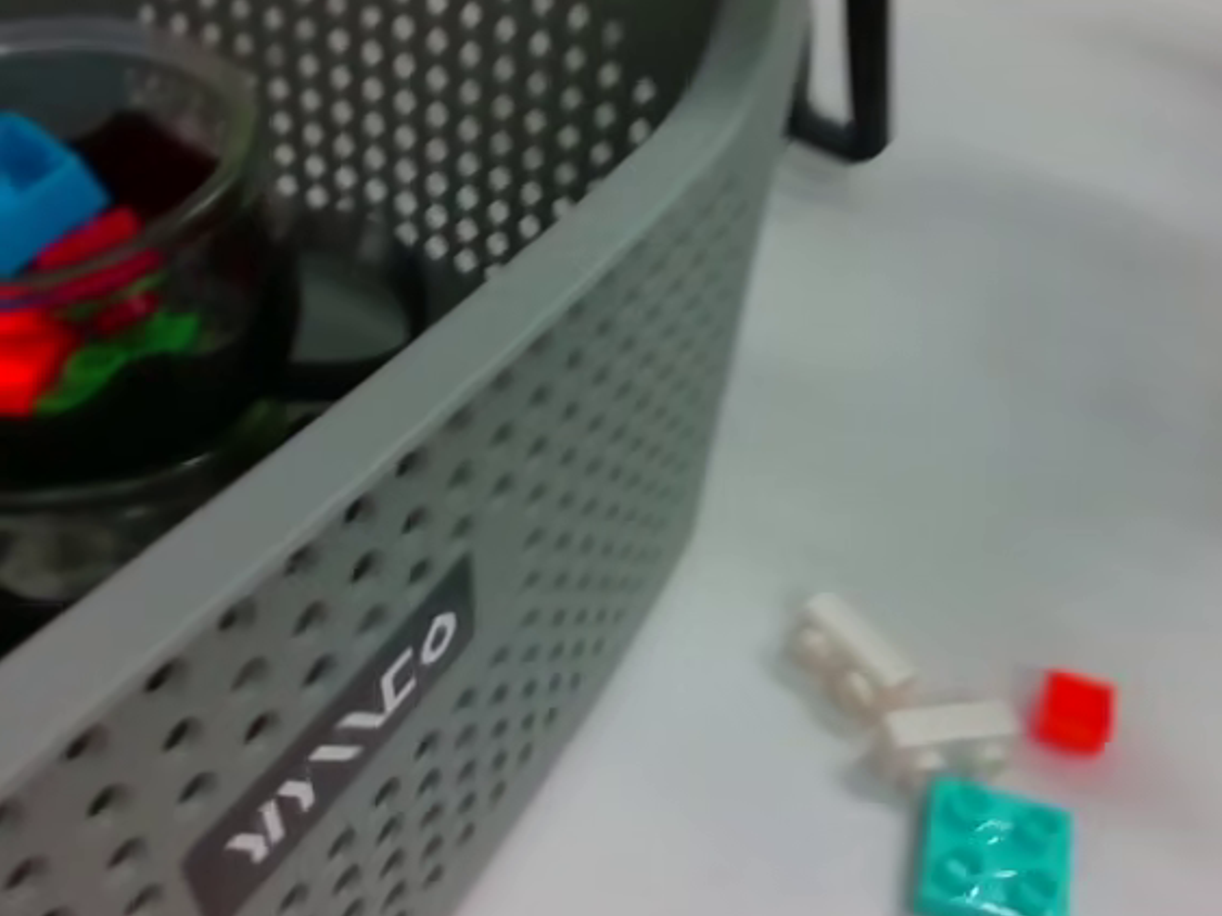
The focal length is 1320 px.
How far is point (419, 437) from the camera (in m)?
0.15
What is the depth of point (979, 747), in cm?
30.6
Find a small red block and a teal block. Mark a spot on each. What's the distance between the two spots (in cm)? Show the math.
Small red block: at (1075, 704), depth ≈ 31.8 cm
Teal block: at (995, 847), depth ≈ 28.9 cm
Gap across the image ≈ 3.8 cm
Depth gap = 31.8 - 28.9 = 2.9 cm
Distance = sqrt(gap across the image^2 + depth gap^2) = sqrt(3.8^2 + 2.9^2) = 4.8 cm
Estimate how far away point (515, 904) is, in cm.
27.6
